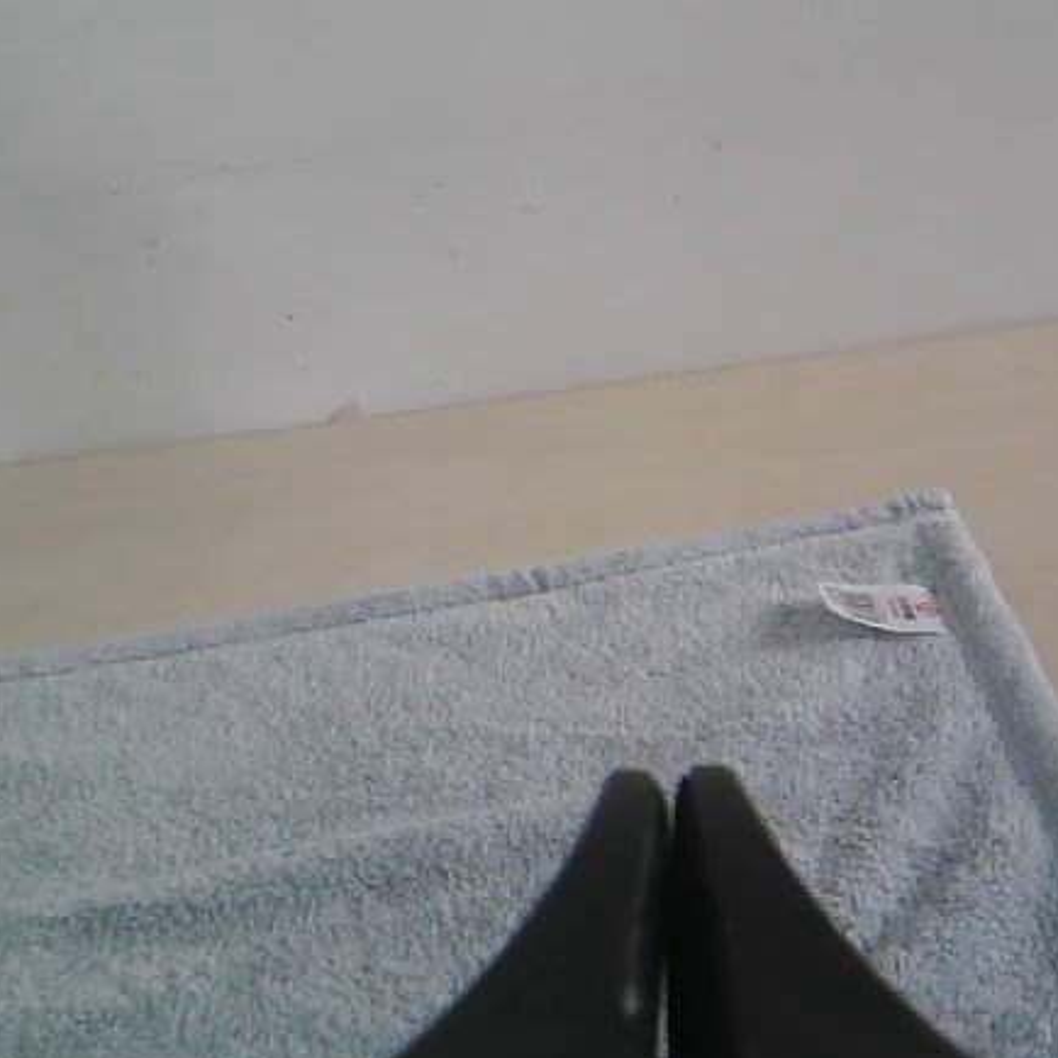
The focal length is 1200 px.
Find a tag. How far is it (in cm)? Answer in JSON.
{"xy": [883, 608], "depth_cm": 46.5}
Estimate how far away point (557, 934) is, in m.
0.084
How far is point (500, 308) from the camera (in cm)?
67.5
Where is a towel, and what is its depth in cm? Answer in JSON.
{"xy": [344, 781], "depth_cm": 41.9}
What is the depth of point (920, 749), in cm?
39.4
